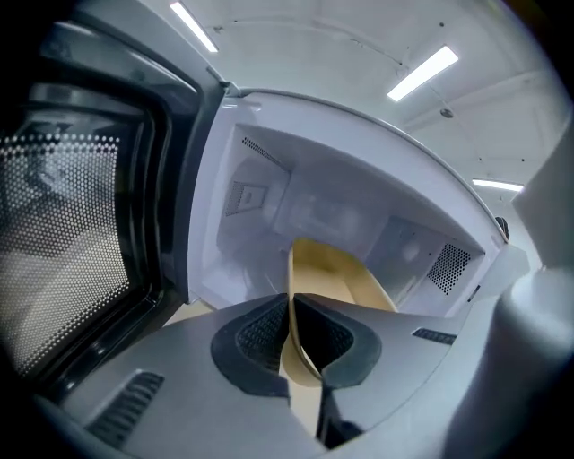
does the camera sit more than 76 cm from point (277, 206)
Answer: no
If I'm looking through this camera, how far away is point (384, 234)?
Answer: 30.1 cm
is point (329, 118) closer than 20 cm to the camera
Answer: yes
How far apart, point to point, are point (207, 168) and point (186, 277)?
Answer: 12.3 cm
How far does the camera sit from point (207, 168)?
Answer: 10.1 cm
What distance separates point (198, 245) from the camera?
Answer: 12.5 cm
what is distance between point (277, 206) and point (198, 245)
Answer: 25.0 cm
